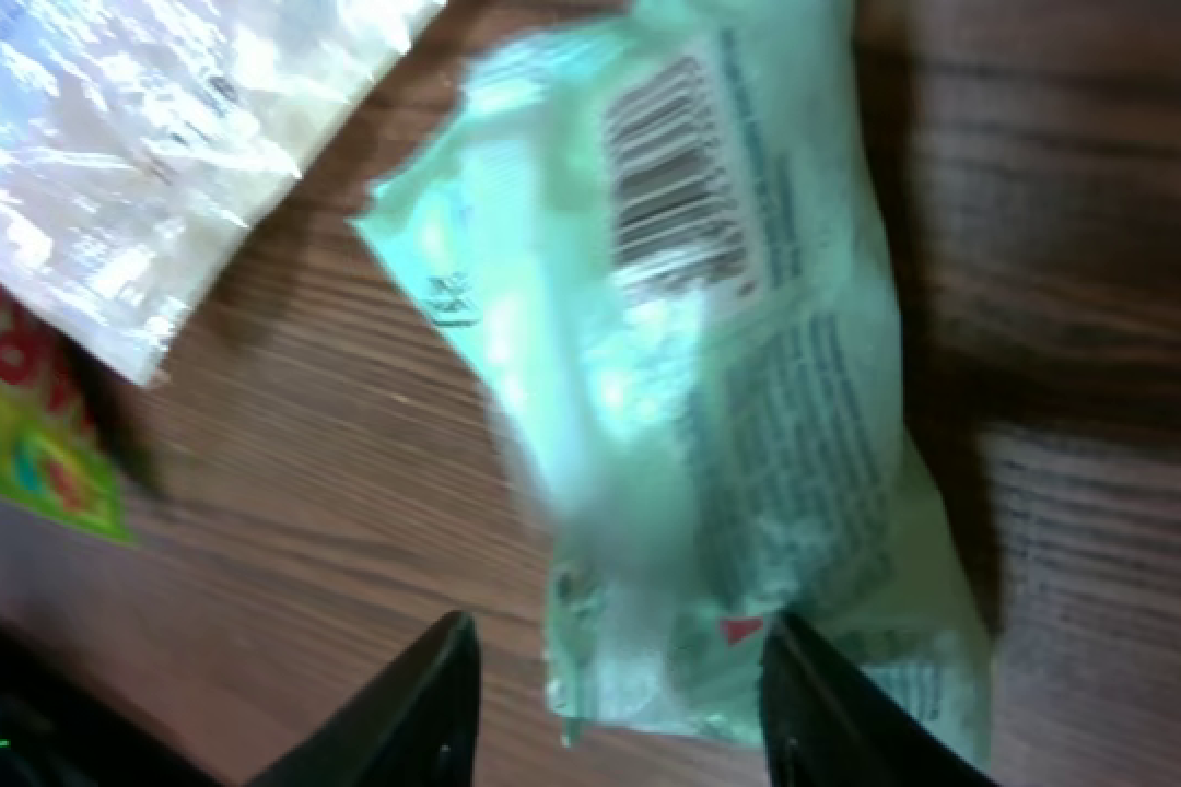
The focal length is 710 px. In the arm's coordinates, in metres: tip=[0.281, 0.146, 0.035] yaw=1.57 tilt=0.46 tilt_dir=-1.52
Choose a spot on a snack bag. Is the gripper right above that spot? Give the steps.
Snack bag: at (7, 427)
Where the gripper would land: (614, 649)
Offset right in the image ≈ -0.206 m
Offset up in the image ≈ -0.026 m (measured parallel to the ground, though from here the point appears above the landing spot)
Image right, in the arm's axes = (cos(yaw), sin(yaw)) = (cos(1.57), sin(1.57)) = (0.001, 1.000)
Image up, in the arm's axes = (-sin(yaw), cos(yaw)) = (-1.000, 0.001)
Move = offset right × image right + offset up × image up = -0.206 × (0.001, 1.000) + (-0.026) × (-1.000, 0.001) = (0.026, -0.206) m
Goal = tip + move = (0.281, 0.146) + (0.026, -0.206) = (0.307, -0.060) m
Distance to move = √(0.026² + (-0.206)²) = 0.208 m
Lined up (within 0.02 m)? 0.208 ≥ 0.02, so no
